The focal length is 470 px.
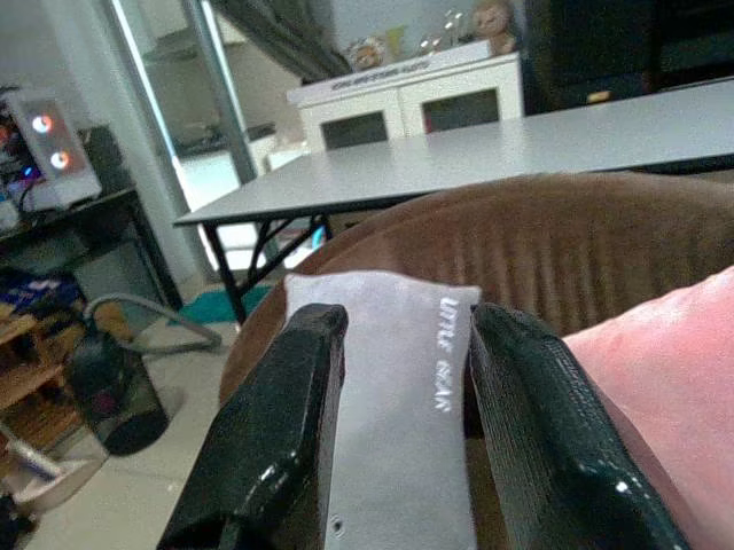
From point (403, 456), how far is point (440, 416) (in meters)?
0.069

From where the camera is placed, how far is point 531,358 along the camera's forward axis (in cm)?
7.3

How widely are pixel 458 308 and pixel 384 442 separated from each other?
20.9cm

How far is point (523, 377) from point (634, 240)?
26.32 inches

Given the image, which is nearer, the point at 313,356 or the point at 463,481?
the point at 313,356

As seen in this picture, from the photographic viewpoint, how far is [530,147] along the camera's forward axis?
1011 millimetres

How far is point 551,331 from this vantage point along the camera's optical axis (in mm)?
82

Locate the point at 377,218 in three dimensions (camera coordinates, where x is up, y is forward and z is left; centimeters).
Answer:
(10.0, 82.5, -0.9)

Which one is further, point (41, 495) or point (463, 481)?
point (41, 495)

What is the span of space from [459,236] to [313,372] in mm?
700

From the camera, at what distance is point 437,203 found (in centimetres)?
79.8

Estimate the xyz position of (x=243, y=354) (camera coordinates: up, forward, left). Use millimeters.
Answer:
(-118, 690, 191)

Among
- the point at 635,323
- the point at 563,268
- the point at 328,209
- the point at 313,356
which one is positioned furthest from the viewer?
the point at 328,209

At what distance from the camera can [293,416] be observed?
0.061 m

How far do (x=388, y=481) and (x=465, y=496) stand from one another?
0.096 meters

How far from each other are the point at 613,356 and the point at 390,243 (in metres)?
0.502

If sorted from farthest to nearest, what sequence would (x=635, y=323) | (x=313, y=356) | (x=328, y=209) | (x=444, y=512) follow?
(x=328, y=209), (x=444, y=512), (x=635, y=323), (x=313, y=356)

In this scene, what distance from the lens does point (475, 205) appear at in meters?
0.762

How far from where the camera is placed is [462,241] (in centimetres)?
74.5

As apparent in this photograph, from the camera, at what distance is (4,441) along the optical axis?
134.7 centimetres

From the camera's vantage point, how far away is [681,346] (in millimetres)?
272

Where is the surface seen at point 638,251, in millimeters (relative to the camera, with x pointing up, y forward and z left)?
(33, 638, -365)

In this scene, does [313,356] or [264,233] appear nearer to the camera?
[313,356]
